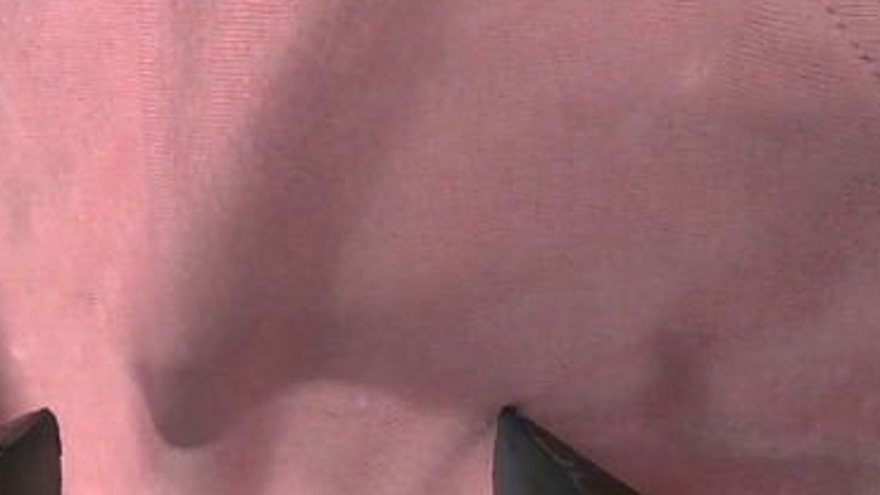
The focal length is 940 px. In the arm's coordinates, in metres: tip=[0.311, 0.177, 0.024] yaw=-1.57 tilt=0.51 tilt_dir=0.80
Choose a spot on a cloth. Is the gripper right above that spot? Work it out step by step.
Cloth: pixel (279, 117)
Spot straight below the gripper: (306, 393)
Error right in the image ≈ -0.004 m
Error up in the image ≈ 0.048 m
Image right, in the arm's axes = (cos(yaw), sin(yaw)) = (cos(-1.57), sin(-1.57)) = (0.001, -1.000)
Image up, in the arm's axes = (-sin(yaw), cos(yaw)) = (1.000, 0.001)
Move = error right × image right + error up × image up = -0.004 × (0.001, -1.000) + 0.048 × (1.000, 0.001) = (0.048, 0.004) m
New position = tip + move = (0.311, 0.177) + (0.048, 0.004) = (0.359, 0.181) m
Length of the move = √(0.048² + 0.004²) = 0.048 m
Lined up (within 0.02 m)? 0.048 ≥ 0.02, so no
